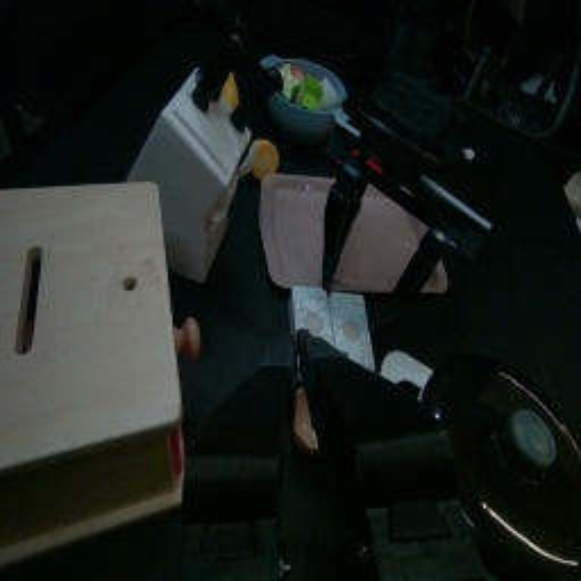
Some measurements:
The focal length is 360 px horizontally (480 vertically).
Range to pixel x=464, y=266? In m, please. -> approx. 0.446 metres
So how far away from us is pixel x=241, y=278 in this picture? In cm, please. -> approx. 37.5 centimetres
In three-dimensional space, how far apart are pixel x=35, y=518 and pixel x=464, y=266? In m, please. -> approx. 0.457 metres
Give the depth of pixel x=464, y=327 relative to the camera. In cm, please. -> approx. 39.6 centimetres
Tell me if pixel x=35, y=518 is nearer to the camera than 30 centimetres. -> yep
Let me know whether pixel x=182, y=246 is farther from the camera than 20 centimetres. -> yep
